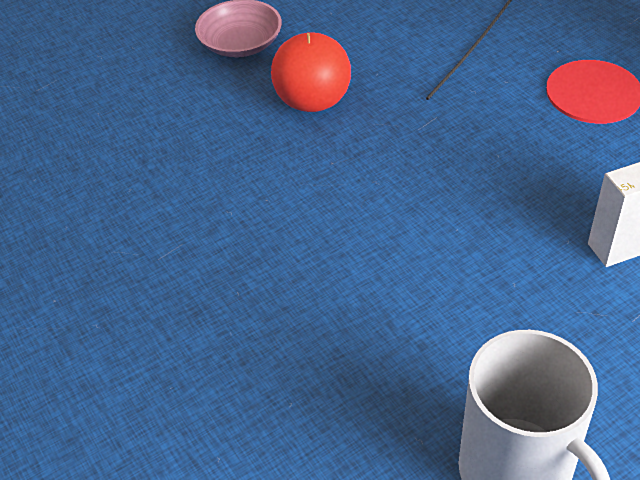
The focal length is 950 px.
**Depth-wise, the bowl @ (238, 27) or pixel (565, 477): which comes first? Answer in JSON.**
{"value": "pixel (565, 477)"}

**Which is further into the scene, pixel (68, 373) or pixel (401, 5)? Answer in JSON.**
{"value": "pixel (401, 5)"}

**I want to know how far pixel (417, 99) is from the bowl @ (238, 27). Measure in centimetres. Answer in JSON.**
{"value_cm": 22.2}

